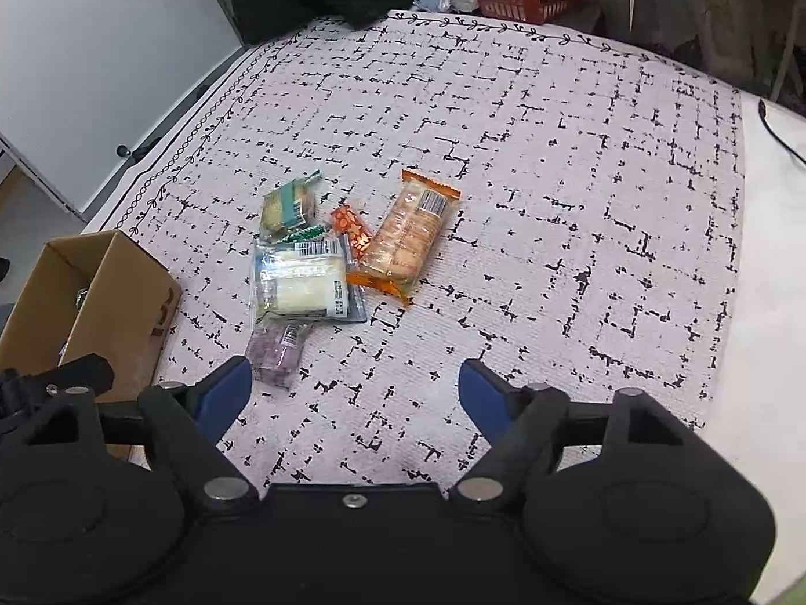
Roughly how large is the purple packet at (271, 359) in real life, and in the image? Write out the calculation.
Physical size ≈ 4.8 cm
Opposite edges: (263, 383), (286, 322)
Size in pixels = sqrt((286 - 263)^2 + (383 - 322)^2) = 65 px
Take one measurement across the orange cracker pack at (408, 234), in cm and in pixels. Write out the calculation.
Physical size ≈ 4.1 cm
Opposite edges: (382, 222), (433, 247)
Size in pixels = sqrt((433 - 382)^2 + (247 - 222)^2) = 57 px
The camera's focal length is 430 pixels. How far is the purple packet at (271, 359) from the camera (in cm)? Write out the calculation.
Depth = focal length * physical size / size in pixels = 430 * 4.8 / 65 = 31.8 cm
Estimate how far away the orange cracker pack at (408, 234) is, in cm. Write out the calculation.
Depth = focal length * physical size / size in pixels = 430 * 4.1 / 57 = 30.9 cm
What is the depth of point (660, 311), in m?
0.236
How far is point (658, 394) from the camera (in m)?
0.212
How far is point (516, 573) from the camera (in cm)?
3.9
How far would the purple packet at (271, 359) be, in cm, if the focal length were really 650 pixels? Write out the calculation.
Depth = focal length * physical size / size in pixels = 650 * 4.8 / 65 = 48.0 cm
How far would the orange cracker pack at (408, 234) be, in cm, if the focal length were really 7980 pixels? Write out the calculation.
Depth = focal length * physical size / size in pixels = 7980 * 4.1 / 57 = 574.0 cm
